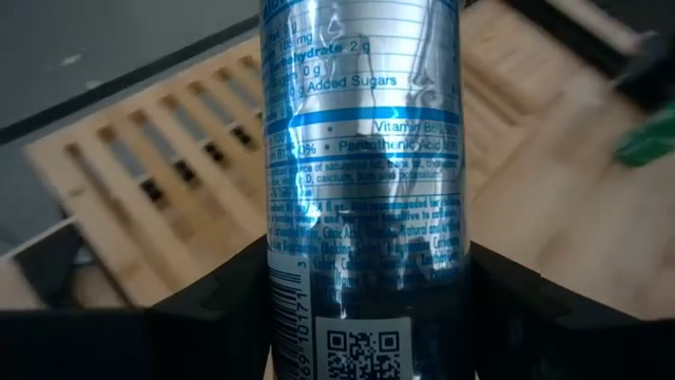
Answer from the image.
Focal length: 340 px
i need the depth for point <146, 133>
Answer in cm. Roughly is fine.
28 centimeters
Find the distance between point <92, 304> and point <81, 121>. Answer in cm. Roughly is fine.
20 centimeters
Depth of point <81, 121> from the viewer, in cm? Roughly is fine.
27 centimeters
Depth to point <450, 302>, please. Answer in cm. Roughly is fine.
7 centimeters
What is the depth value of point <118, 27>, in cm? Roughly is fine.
159 centimeters
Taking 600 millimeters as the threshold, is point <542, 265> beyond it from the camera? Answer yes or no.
no
